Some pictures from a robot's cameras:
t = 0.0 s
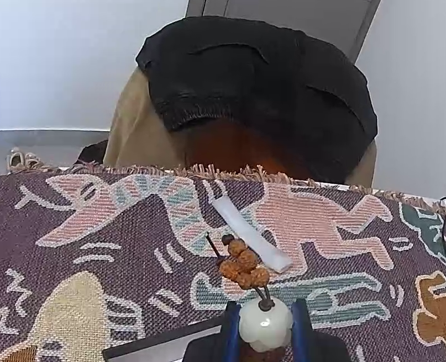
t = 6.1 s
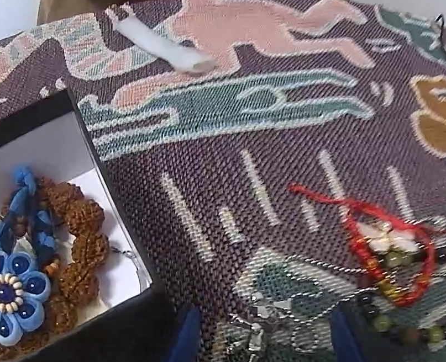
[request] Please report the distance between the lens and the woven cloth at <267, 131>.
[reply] Maybe 8.6 inches.
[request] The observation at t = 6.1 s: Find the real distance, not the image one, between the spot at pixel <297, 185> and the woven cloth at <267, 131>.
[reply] Best guess: 1.8 inches.
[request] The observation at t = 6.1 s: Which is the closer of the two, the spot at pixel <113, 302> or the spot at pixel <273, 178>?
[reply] I'd say the spot at pixel <113, 302>.
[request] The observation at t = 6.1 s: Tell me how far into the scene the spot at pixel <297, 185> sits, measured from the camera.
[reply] 7.5 inches or so.
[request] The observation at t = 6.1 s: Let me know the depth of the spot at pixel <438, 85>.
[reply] It's about 10.9 inches away.
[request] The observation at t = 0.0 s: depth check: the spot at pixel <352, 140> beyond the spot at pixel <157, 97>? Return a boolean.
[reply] true
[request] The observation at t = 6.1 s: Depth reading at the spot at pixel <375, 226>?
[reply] It's 6.5 inches away.
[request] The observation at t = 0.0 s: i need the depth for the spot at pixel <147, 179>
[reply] Maybe 15.8 inches.
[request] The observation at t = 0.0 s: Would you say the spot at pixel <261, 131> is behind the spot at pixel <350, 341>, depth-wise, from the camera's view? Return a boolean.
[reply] true
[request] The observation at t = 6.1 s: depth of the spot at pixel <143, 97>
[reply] Estimated at 9.5 inches.
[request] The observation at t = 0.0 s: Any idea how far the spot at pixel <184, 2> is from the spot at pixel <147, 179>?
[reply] Estimated: 50.0 inches.
